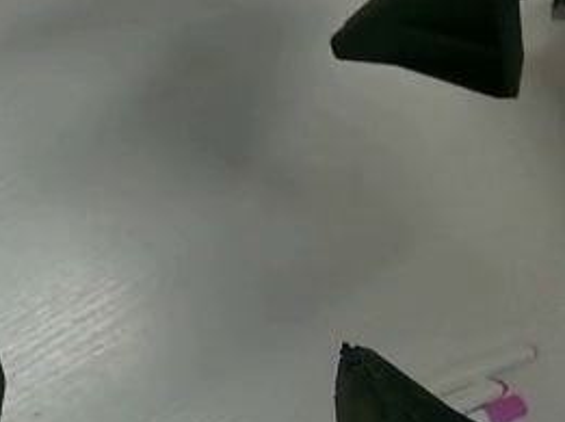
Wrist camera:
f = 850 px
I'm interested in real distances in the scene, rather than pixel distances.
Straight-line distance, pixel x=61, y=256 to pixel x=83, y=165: 4.4 centimeters.
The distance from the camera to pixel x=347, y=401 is 14.0 centimeters.
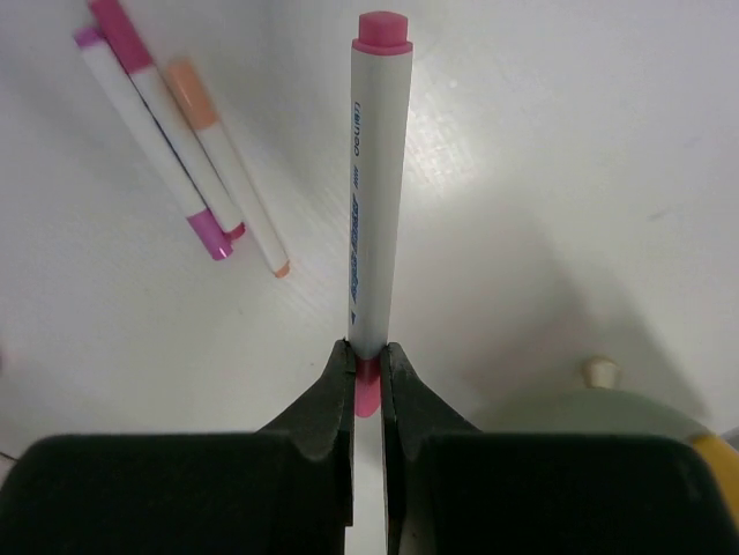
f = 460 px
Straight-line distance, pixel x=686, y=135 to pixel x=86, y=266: 35.2 centimeters.
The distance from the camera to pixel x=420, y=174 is 25.1 centimeters.
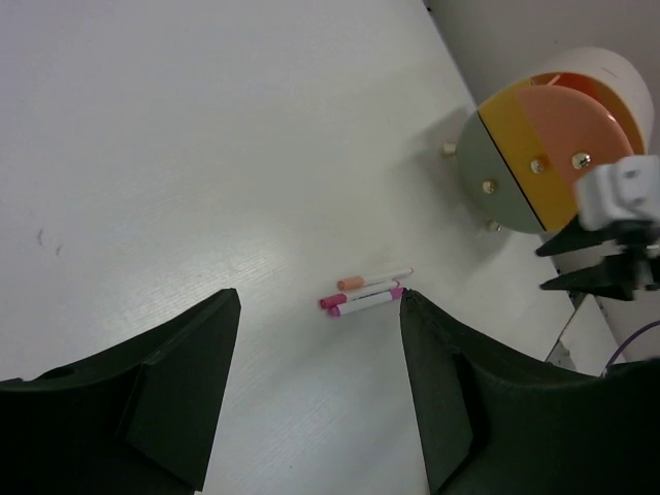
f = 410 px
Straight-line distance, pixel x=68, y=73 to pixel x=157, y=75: 8.0 centimeters.
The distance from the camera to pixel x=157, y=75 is 41.5 centimeters.
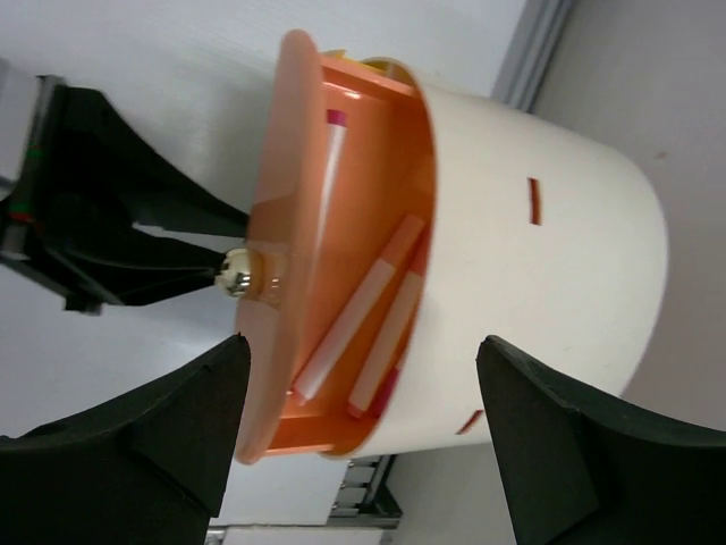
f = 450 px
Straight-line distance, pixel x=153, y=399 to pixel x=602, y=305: 21.1 centimeters.
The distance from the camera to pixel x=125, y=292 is 22.5 centimeters.
